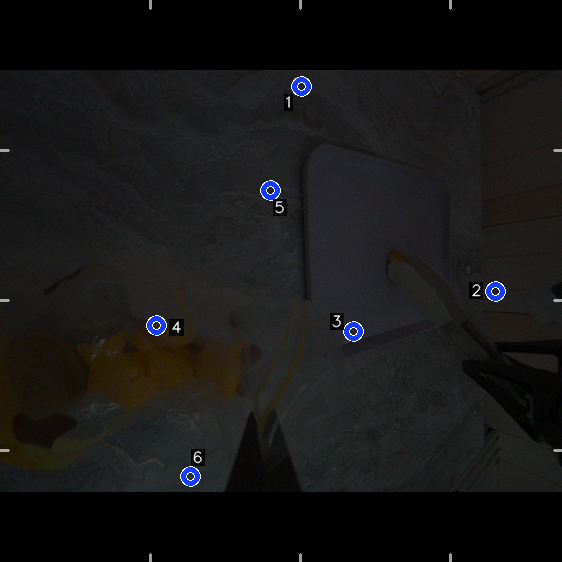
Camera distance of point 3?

302 millimeters

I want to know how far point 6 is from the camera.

191 millimeters

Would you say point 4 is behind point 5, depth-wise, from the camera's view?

No

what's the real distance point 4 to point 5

153 millimeters

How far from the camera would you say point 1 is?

249 millimeters

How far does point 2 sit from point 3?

489 millimeters

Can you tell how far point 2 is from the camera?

581 millimeters

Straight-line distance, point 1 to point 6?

360 millimeters

